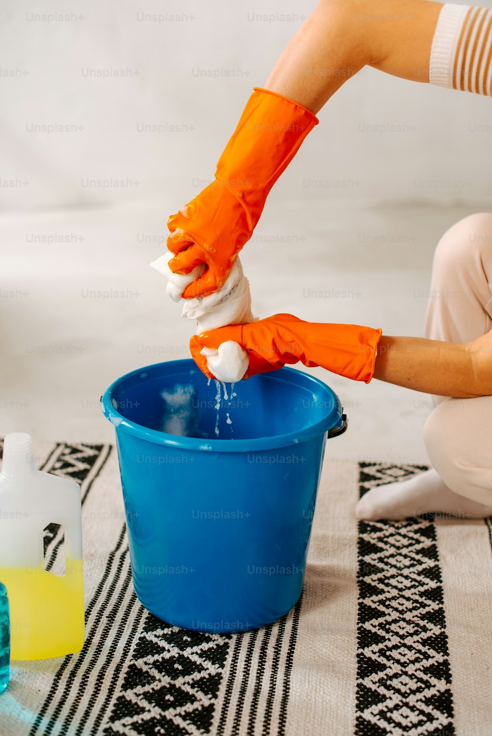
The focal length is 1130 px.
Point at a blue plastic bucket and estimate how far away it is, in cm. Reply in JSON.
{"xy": [221, 492], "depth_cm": 135.6}
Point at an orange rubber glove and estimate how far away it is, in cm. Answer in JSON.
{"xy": [236, 190], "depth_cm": 135.0}
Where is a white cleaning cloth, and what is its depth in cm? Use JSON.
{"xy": [215, 313], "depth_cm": 140.8}
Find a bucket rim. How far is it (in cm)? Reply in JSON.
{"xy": [216, 442], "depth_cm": 132.1}
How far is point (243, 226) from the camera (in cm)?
137.0
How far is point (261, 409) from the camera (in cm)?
159.1
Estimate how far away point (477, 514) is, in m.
1.717
